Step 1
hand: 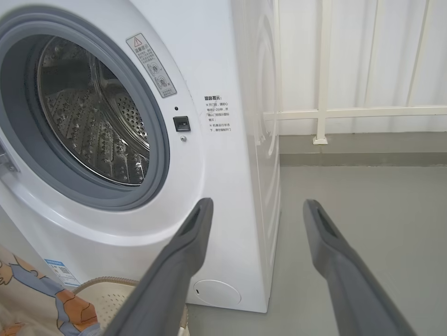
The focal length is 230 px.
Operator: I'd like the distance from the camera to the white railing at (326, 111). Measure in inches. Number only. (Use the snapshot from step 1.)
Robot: 38.0
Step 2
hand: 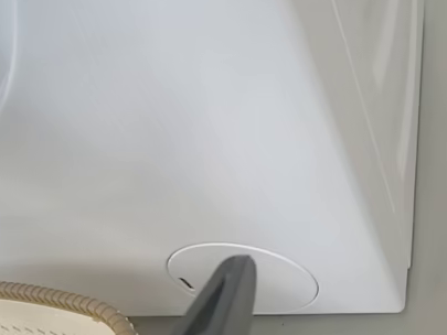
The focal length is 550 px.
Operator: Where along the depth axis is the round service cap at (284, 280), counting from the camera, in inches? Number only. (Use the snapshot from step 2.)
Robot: 14.7
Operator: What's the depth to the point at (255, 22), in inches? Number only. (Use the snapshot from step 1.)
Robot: 12.6
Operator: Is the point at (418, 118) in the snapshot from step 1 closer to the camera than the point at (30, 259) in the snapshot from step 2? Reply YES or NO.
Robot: NO
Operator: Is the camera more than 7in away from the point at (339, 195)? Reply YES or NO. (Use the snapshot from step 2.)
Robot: YES
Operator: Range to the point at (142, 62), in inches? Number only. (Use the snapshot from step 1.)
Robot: 12.0
